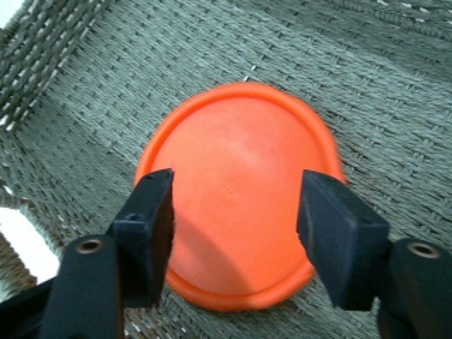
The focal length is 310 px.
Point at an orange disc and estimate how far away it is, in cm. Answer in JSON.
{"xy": [239, 191], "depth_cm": 21.1}
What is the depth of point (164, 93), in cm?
26.8
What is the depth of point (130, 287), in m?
0.07
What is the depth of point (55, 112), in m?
0.31
